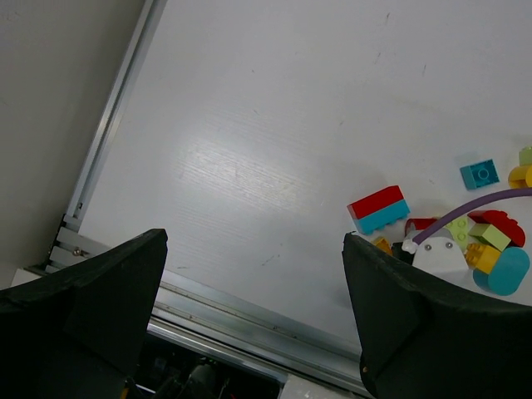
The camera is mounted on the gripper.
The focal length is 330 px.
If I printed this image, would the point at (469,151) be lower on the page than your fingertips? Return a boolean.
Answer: False.
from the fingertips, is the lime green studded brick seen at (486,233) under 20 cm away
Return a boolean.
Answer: false
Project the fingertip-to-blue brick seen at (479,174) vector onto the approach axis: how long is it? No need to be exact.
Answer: About 21 cm, forward only.
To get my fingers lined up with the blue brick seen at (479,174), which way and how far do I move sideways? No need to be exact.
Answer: For the blue brick seen at (479,174): 28 cm to the right.
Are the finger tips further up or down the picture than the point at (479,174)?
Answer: In the picture, the finger tips appear further down.
